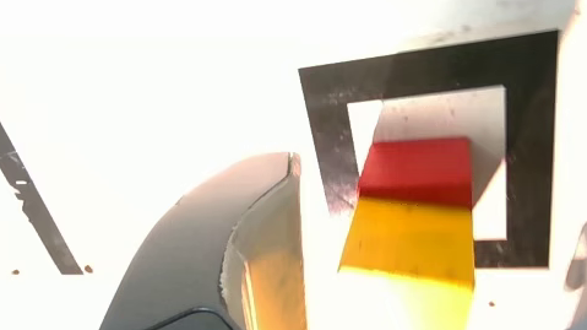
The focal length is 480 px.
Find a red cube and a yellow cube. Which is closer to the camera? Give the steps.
Red cube: pixel (420, 172), depth ≈ 17.7 cm
Yellow cube: pixel (411, 257), depth ≈ 14.6 cm
Compare the depths: 14.6 < 17.7
Closer: yellow cube
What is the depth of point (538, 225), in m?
0.20
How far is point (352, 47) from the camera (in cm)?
18.7
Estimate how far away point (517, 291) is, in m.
0.23
